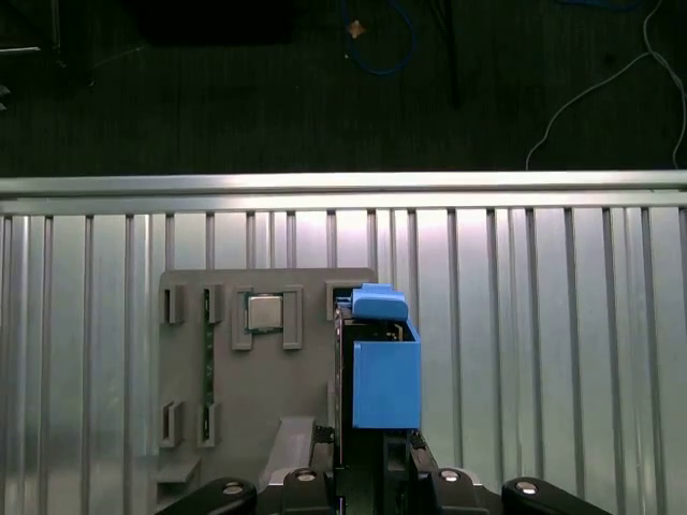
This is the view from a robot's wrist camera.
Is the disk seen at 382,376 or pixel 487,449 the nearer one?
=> The disk seen at 382,376
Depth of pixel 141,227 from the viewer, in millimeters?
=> 411mm
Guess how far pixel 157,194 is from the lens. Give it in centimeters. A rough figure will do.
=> 42cm
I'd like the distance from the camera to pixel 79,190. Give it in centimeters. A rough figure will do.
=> 41cm
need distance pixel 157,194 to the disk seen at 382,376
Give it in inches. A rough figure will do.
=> 14in
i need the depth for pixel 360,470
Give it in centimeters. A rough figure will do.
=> 12cm
